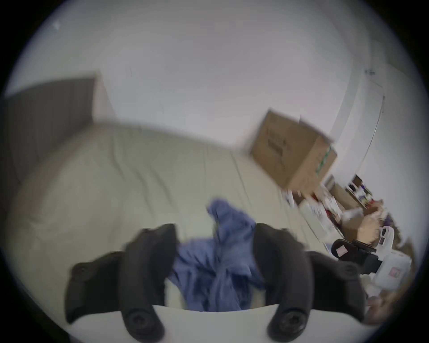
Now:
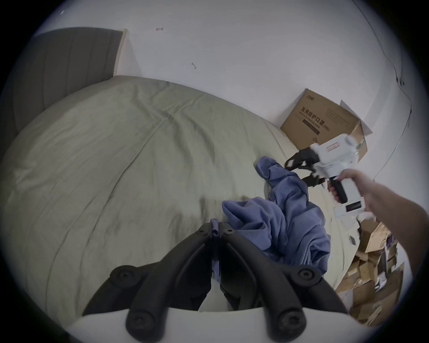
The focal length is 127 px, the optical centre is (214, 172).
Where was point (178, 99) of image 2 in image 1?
[147, 150]
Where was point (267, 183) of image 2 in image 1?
[216, 221]
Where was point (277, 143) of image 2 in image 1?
[239, 174]
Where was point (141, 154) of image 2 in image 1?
[123, 214]
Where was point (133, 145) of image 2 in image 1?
[116, 207]
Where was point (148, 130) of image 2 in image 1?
[124, 193]
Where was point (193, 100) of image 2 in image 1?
[161, 149]
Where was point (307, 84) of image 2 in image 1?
[270, 106]
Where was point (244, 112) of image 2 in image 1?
[210, 147]
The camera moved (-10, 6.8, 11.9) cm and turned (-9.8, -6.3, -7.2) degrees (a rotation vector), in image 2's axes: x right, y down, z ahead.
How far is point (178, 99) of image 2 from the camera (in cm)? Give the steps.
Match in image 1: (147, 150)
Lens distortion: too large to triangulate
Depth by eye: about 48.7 cm
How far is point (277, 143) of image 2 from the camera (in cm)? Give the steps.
Match in image 1: (239, 174)
Lens distortion: too large to triangulate
Depth by eye: about 62.4 cm
